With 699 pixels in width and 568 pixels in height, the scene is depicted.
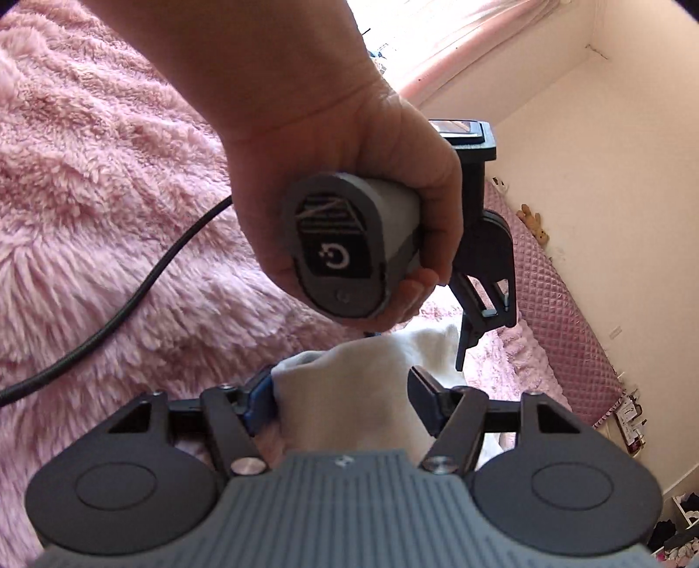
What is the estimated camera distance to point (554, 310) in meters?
1.590

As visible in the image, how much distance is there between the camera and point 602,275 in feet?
5.418

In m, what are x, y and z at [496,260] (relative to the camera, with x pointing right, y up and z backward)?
(0.089, 0.020, -0.177)

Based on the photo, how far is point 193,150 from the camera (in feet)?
0.620

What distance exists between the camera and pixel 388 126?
9.2 cm

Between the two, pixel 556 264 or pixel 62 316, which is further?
pixel 556 264

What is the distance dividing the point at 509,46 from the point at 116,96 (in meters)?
1.937

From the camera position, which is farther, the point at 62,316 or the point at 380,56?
the point at 380,56

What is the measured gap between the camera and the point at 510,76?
150.9 centimetres

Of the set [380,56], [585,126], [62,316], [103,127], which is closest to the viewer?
[62,316]

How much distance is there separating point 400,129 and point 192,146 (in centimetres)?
16.1

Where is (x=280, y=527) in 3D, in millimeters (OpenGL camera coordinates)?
(-10, -38, -43)

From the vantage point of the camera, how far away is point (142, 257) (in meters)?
0.126

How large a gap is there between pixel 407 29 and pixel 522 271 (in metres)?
1.710

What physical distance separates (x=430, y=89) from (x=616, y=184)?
4.996 ft

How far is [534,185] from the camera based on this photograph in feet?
6.150

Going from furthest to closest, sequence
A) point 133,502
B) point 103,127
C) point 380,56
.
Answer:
1. point 380,56
2. point 103,127
3. point 133,502

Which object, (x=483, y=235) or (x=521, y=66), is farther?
(x=521, y=66)

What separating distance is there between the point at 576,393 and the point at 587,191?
1.327 m

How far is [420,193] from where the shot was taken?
0.387ft

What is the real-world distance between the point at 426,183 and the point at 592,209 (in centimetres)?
233.1

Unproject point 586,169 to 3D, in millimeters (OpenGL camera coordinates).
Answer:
(1679, 862, -1692)

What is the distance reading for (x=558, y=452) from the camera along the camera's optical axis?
0.053 meters
